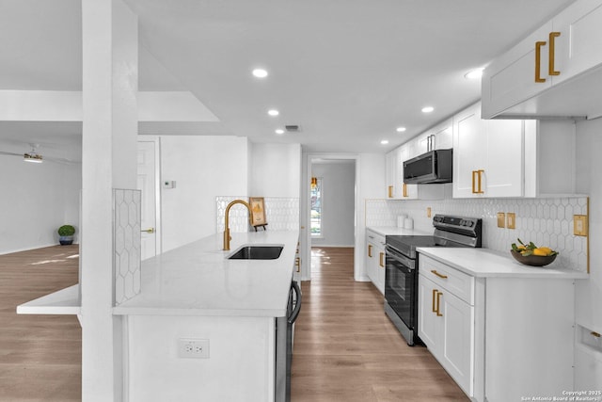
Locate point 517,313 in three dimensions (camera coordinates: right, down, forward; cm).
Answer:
(129, 66, 196)

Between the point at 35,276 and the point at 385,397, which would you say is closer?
the point at 385,397

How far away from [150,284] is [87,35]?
1087 millimetres

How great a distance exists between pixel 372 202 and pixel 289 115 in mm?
2771

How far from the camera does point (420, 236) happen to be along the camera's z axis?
3.78 m

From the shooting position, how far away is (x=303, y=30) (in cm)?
160

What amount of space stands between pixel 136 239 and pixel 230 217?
2937 mm

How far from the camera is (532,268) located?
2.05m

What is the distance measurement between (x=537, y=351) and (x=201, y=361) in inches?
75.3

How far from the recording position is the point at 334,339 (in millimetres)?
3053

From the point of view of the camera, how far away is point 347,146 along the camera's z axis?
16.0 ft

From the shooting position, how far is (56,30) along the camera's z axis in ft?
6.38

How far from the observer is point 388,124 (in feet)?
11.5

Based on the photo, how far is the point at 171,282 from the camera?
5.32ft

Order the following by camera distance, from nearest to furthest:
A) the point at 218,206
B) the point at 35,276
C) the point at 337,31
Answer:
the point at 337,31
the point at 218,206
the point at 35,276

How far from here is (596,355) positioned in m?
1.82

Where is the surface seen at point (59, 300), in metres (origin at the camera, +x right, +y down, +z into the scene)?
(-1.00, 0.41, 1.37)

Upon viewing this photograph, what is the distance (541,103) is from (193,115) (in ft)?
9.83

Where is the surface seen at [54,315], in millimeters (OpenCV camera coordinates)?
(-2762, 1284, 3695)

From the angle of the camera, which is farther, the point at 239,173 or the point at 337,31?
the point at 239,173

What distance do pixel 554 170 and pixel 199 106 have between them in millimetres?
3100

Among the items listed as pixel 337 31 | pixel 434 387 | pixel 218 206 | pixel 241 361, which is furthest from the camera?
pixel 218 206

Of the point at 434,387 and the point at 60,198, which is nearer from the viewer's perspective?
the point at 434,387
